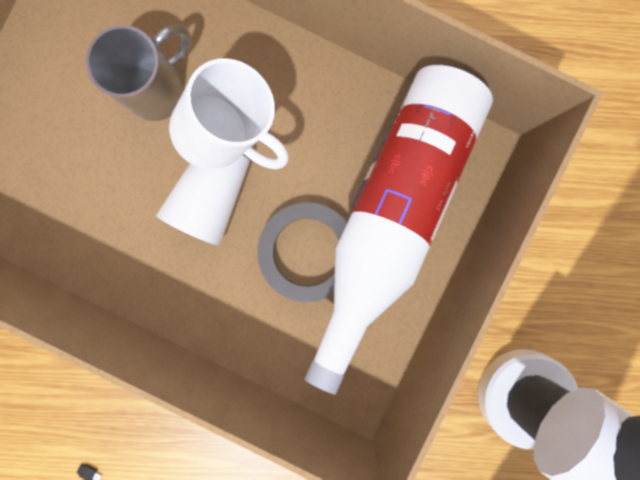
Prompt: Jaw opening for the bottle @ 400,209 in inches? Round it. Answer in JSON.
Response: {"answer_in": 3}

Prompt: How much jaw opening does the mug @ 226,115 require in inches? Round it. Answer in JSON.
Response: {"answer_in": 4}

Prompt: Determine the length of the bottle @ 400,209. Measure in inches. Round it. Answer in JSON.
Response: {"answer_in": 12}

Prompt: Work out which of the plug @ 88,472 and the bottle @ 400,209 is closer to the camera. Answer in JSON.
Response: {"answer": "bottle"}

